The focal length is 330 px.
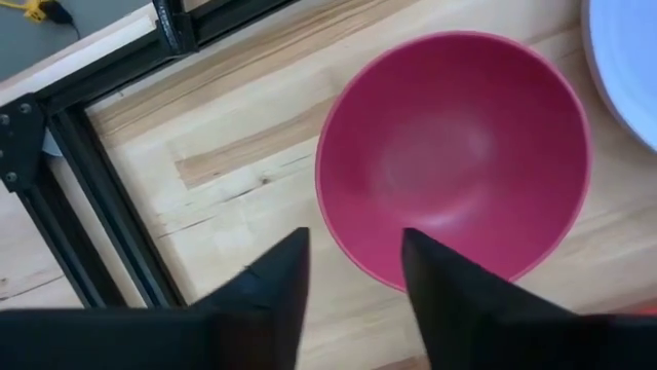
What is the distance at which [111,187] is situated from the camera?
275mm

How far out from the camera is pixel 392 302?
0.29 m

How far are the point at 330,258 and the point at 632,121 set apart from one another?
0.778 feet

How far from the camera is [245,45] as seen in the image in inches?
10.04

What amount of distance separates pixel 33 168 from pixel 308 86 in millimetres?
235

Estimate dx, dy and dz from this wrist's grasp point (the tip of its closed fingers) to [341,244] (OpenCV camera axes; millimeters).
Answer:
(-4, 15, 91)

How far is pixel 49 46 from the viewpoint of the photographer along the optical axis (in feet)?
0.86

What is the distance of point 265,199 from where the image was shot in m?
0.28

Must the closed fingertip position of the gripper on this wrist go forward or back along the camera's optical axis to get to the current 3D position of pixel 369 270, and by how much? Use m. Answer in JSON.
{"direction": "forward", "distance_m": 0.092}

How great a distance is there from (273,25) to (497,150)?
0.614 feet

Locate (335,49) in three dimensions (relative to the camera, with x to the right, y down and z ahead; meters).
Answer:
(0.003, -0.104, 0.251)

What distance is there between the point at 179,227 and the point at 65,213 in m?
0.10

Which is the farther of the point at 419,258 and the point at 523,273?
the point at 523,273

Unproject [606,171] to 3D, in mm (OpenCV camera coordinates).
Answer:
(211, -13, 252)

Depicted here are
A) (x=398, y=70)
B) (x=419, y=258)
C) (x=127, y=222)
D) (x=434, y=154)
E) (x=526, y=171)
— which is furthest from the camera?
(x=127, y=222)

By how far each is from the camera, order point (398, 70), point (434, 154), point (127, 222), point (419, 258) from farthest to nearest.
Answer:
point (127, 222) → point (434, 154) → point (398, 70) → point (419, 258)

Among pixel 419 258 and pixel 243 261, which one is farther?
pixel 243 261

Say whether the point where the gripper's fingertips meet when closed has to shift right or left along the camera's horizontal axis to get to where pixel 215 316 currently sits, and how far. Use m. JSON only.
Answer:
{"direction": "left", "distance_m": 0.024}

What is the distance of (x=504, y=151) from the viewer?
225 mm

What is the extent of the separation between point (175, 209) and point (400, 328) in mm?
223

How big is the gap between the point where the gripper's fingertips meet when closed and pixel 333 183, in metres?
0.10

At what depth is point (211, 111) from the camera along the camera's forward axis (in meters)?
0.27

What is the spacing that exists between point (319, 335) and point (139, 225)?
187 millimetres

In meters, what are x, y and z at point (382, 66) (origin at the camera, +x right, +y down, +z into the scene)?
(0.028, -0.067, 0.182)

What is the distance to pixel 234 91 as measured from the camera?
0.26m

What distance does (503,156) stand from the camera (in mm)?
226
